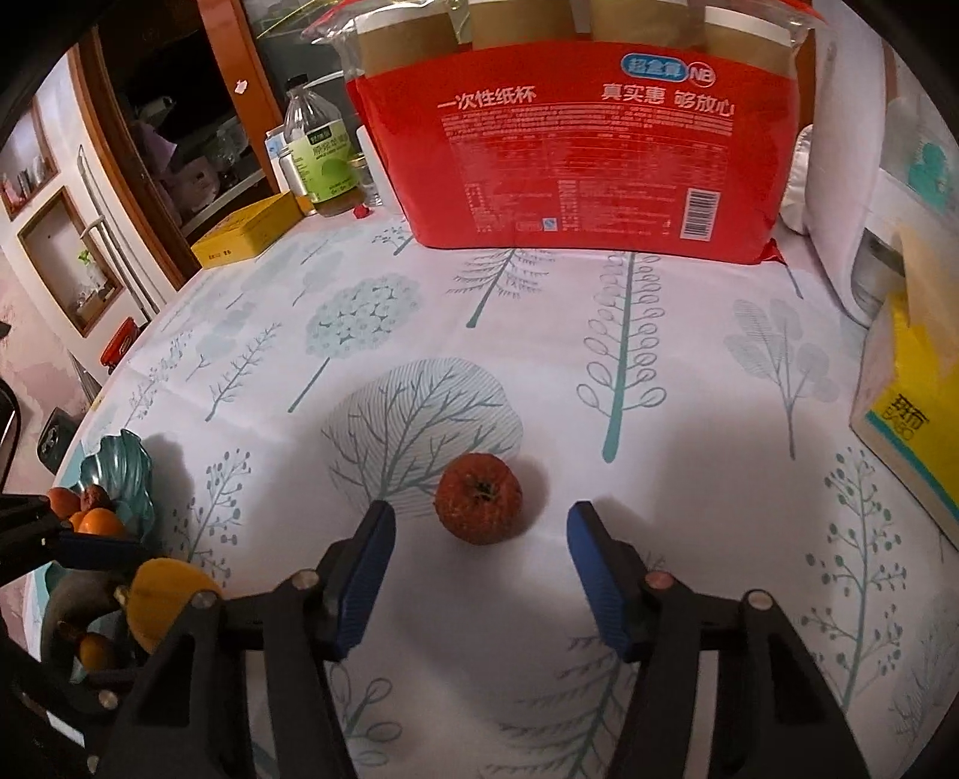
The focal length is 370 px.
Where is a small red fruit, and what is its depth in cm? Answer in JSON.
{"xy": [478, 501], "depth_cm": 11.6}
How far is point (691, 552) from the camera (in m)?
0.112
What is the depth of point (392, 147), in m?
0.184
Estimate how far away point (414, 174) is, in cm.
20.0
